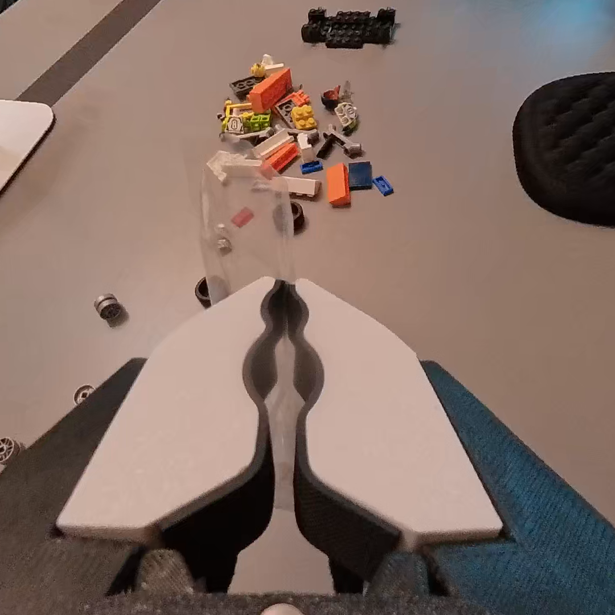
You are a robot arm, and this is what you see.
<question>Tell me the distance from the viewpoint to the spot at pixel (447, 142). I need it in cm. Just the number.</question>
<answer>34.7</answer>
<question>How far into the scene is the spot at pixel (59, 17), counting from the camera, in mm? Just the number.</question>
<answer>514</answer>
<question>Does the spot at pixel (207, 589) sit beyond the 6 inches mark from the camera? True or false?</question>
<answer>true</answer>
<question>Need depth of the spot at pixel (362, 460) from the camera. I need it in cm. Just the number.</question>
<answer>7.3</answer>
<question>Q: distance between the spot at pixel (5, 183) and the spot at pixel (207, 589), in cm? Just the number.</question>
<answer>35.5</answer>
